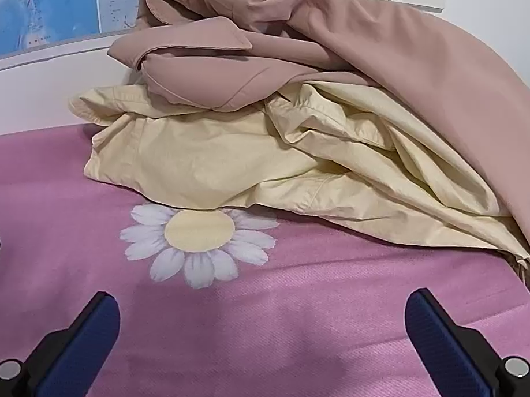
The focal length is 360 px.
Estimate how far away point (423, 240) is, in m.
0.25
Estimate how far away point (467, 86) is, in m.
0.23
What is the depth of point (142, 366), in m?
0.19
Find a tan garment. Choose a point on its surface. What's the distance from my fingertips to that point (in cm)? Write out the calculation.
Where the fingertips would meet: at (262, 300), depth ~ 12.9 cm
Tan garment: at (343, 154), depth ~ 25.7 cm
Forward = object depth - fingertip depth = 25.7 - 12.9 = 12.8 cm
Right of the fingertips ~ 6.1 cm
Down from the fingertips ~ -7.1 cm
Distance = sqrt(forward**2 + right**2 + down**2) = sqrt(12.8**2 + 6.1**2 + (-7.1)**2) = 15.9 cm
